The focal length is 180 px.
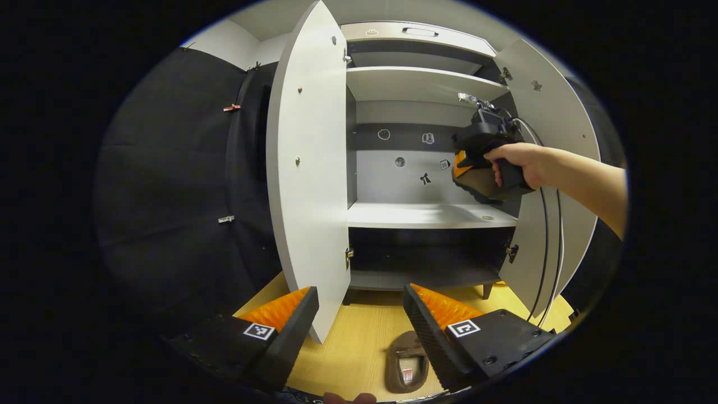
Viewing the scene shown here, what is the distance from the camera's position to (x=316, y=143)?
225mm

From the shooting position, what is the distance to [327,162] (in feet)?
0.889

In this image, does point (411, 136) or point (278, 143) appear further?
point (411, 136)

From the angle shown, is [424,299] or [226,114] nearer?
[424,299]

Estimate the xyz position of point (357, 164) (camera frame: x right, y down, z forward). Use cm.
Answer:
(-0.7, -16.6, 64.4)

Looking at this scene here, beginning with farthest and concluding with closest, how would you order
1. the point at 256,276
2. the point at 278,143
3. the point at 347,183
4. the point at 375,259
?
the point at 256,276, the point at 375,259, the point at 347,183, the point at 278,143

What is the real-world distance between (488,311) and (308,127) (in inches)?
27.23

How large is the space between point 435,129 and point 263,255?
1.102 m

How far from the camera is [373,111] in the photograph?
23.27 inches

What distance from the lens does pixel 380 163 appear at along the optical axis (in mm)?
635

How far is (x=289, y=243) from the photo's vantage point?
0.167 metres

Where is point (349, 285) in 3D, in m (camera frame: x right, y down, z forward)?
(-0.027, 0.244, 0.428)

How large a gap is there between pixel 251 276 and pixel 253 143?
0.862m

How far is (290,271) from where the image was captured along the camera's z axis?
0.171 m

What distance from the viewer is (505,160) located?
0.200 meters

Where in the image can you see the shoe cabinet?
(418, 39)

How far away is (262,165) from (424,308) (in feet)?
3.167

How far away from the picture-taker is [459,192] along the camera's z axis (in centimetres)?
62.2
